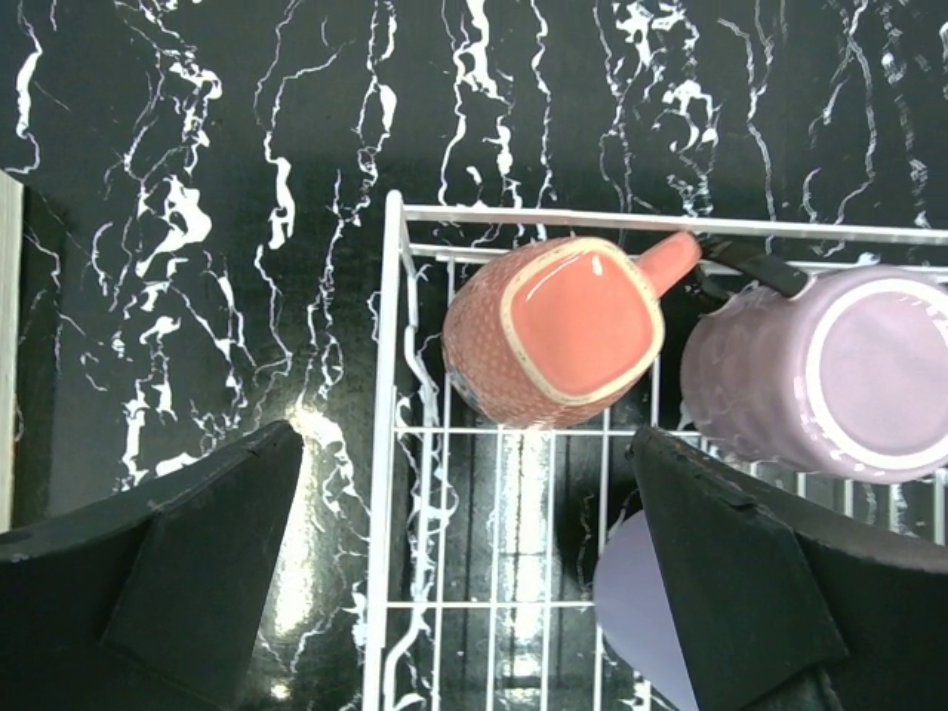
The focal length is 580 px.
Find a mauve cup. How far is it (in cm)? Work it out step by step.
Pixel: (824, 378)
Opposite edges: (814, 277), (814, 470)
Span in pixels = 470 - 277 = 193 px
Real span ~ 7.3 cm
Depth = focal length * real span / span in pixels = 580 * 7.3 / 193 = 21.9 cm
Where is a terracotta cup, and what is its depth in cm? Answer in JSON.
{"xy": [554, 329], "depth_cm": 18.2}
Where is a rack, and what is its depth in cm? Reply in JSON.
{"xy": [482, 621], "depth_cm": 32.2}
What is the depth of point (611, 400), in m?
0.20
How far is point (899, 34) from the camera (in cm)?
36.4
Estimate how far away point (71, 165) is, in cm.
31.5
